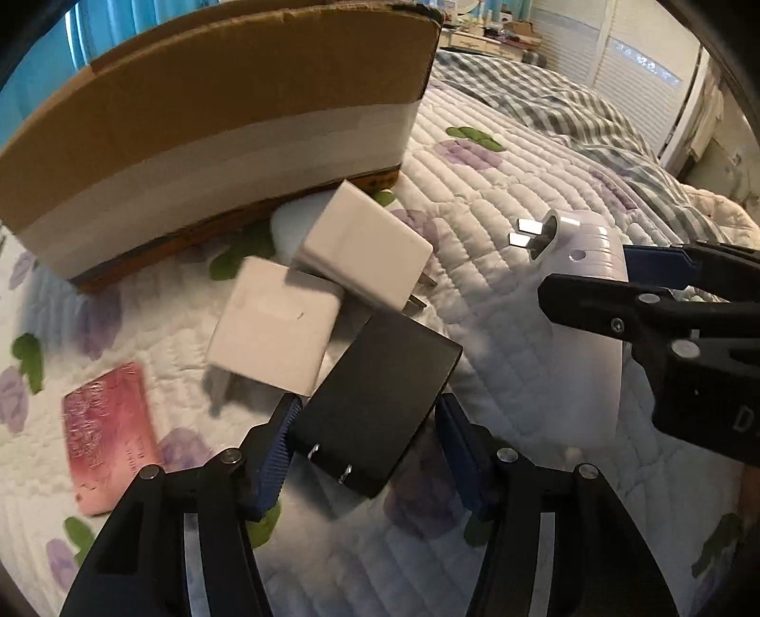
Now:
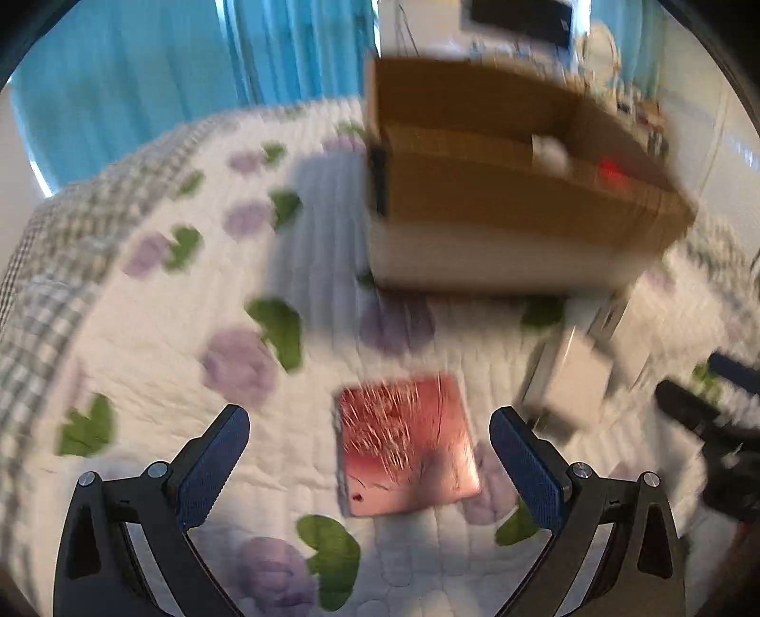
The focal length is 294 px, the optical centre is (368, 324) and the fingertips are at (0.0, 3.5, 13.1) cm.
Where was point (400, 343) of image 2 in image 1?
[100, 342]
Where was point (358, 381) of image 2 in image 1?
[74, 388]
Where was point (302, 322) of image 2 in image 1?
[42, 346]
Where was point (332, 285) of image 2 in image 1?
[62, 301]
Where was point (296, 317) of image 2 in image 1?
[39, 343]
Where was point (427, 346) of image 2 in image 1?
[118, 338]
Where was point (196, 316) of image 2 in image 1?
out of view
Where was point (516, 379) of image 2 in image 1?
[204, 348]
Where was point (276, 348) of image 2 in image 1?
[28, 375]
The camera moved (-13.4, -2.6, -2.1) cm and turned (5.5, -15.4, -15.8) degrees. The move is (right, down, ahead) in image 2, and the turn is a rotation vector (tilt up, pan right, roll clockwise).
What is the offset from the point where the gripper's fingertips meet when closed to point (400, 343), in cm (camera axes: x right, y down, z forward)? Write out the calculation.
Match in image 1: (100, 342)
Lens distortion: too large to triangulate
Depth ≈ 16.9 cm
Right of the camera = (x − centre x) × depth / focal length = (400 − 368) × 16.9 / 294 = 1.8 cm
Down from the camera = (y − centre y) × depth / focal length = (343 − 324) × 16.9 / 294 = 1.1 cm
Offset = (right, down, depth) − fingertips = (1.8, 1.1, 16.9) − (0.0, 3.5, 13.1) = (1.8, -2.4, 3.8) cm
Would the fingertips close on that exact spot? no
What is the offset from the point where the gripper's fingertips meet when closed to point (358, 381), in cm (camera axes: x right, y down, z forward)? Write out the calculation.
Match in image 1: (74, 388)
Lens distortion: too large to triangulate
Depth ≈ 15.6 cm
Right of the camera = (x − centre x) × depth / focal length = (358 − 368) × 15.6 / 294 = -0.5 cm
Down from the camera = (y − centre y) × depth / focal length = (381 − 324) × 15.6 / 294 = 3.0 cm
Offset = (right, down, depth) − fingertips = (-0.5, 3.0, 15.6) − (0.0, 3.5, 13.1) = (-0.5, -0.5, 2.5) cm
Would the fingertips close on that exact spot? no
